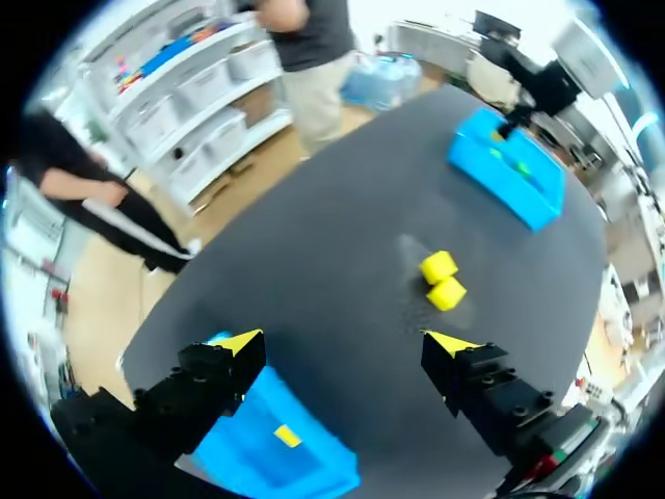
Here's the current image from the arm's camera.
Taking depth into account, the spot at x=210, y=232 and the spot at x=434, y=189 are 1.27 meters apart.
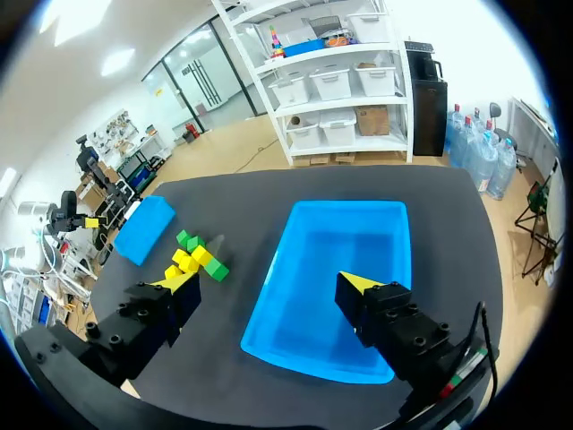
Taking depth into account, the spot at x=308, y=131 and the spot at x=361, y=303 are 1.54 meters apart.
